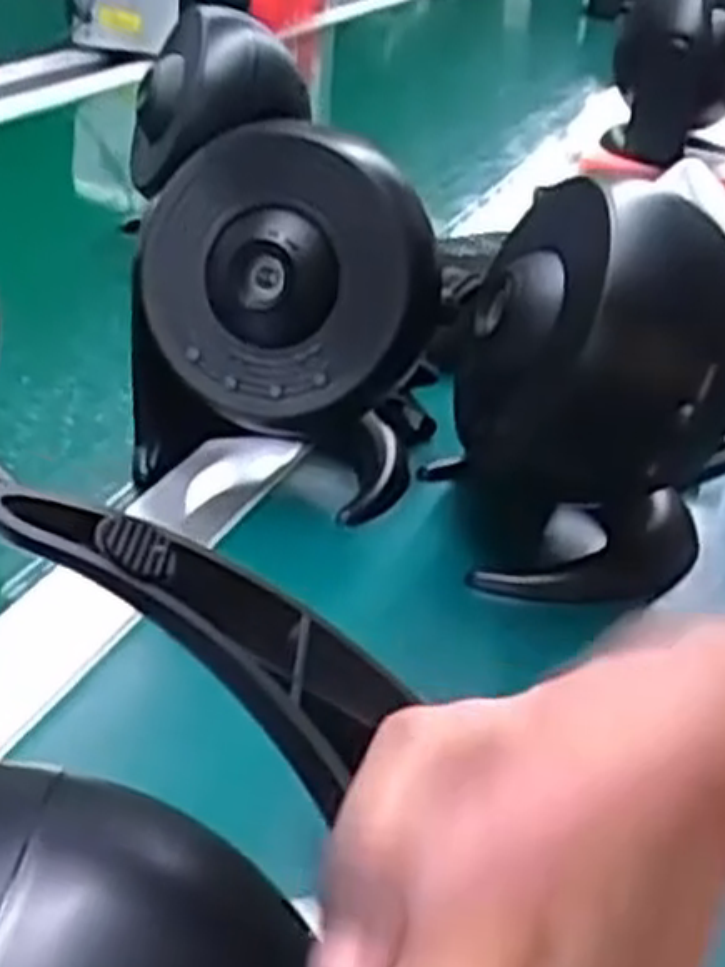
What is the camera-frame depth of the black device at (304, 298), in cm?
48.9
